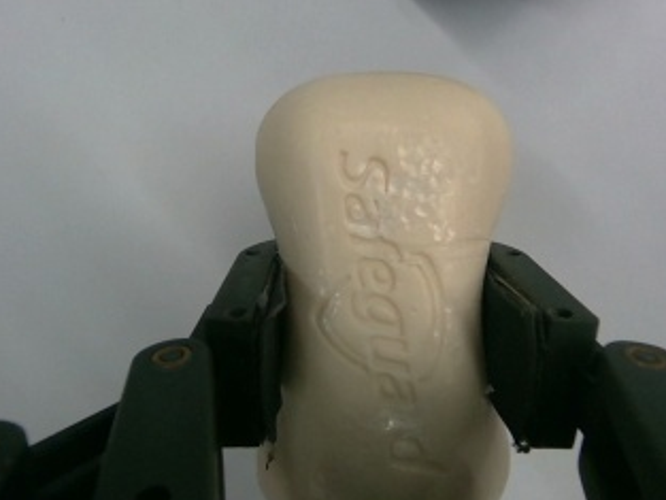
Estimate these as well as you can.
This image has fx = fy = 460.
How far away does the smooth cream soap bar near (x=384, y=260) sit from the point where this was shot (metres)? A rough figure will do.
I'd estimate 0.08 m.

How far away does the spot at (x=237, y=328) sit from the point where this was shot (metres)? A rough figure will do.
I'd estimate 0.07 m.

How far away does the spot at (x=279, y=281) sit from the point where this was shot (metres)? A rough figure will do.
I'd estimate 0.09 m.

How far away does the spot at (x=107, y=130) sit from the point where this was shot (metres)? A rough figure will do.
I'd estimate 0.18 m.

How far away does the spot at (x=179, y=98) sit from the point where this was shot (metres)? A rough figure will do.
I'd estimate 0.18 m.

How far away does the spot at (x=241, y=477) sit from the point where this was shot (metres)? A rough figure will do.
I'd estimate 0.17 m.

